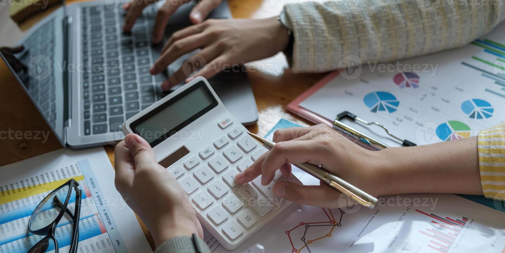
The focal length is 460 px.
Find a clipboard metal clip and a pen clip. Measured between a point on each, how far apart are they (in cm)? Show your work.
Clipboard metal clip: at (363, 135), depth ≈ 52.4 cm
Pen clip: at (350, 194), depth ≈ 43.1 cm
Difference across the image ≈ 6.4 cm
Depth difference = 52.4 - 43.1 = 9.3 cm
Total distance = sqrt(difference across the image^2 + depth difference^2) = sqrt(6.4^2 + 9.3^2) = 11.3 cm
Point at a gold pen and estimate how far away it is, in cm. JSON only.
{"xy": [327, 177], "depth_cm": 45.0}
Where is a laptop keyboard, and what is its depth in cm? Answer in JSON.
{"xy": [116, 68], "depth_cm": 63.9}
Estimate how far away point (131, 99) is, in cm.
59.4
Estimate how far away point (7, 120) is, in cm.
56.1
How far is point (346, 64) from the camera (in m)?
0.625
